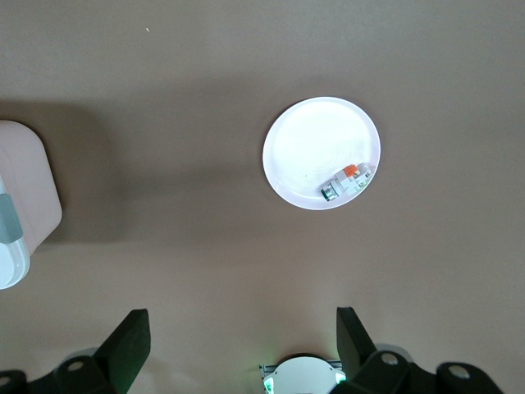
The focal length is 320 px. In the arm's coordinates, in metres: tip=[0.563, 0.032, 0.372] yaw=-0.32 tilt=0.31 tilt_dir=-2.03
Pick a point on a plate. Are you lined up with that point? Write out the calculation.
Plate: pixel (323, 135)
Going straight down, the gripper lands at: (264, 142)
Gap right in the picture ~ 0.093 m
Gap up in the picture ~ 0.008 m
Picture right, in the arm's axes = (cos(yaw), sin(yaw)) = (cos(-0.32), sin(-0.32)) = (0.949, -0.315)
Picture up, in the arm's axes = (-sin(yaw), cos(yaw)) = (0.315, 0.949)
Move = gap right * picture right + gap up * picture up = 0.093 * (0.949, -0.315) + 0.008 * (0.315, 0.949) = (0.091, -0.022) m
New position = tip + move = (0.563, 0.032) + (0.091, -0.022) = (0.654, 0.010) m
Distance to move = sqrt(0.091**2 + (-0.022)**2) = 0.094 m
Lined up (within 0.02 m)? 0.094 >= 0.02, so no
